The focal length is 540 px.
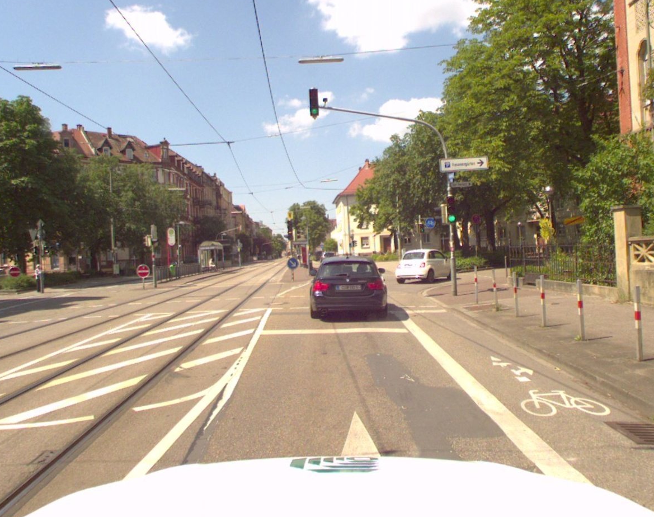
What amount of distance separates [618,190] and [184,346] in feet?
33.9

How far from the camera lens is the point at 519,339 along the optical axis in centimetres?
862

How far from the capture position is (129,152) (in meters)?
78.4

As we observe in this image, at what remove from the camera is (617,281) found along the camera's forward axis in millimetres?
12011

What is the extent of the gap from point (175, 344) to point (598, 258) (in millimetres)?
10602

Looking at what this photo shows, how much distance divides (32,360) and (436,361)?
20.2ft

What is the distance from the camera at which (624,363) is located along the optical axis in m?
6.43

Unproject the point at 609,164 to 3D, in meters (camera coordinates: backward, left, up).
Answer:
(-12.37, -6.45, 2.12)

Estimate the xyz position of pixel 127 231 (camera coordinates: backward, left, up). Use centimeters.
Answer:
(-5866, 2165, 293)

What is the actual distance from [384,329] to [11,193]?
35036 mm

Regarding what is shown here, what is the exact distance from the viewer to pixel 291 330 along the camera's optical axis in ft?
34.6

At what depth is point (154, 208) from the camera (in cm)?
6003

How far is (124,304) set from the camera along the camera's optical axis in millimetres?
19644

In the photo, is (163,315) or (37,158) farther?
(37,158)

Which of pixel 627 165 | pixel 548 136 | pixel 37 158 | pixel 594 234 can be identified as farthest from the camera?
pixel 37 158

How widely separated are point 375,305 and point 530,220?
60223mm

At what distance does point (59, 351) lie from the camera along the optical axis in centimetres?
909

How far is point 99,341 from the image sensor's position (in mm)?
10173

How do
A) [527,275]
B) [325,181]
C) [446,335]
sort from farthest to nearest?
1. [325,181]
2. [527,275]
3. [446,335]

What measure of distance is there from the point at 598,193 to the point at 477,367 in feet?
27.0

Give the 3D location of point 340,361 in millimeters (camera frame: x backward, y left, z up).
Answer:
(-7559, -195, -1412)

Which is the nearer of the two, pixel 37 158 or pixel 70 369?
pixel 70 369

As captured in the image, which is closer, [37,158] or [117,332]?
[117,332]
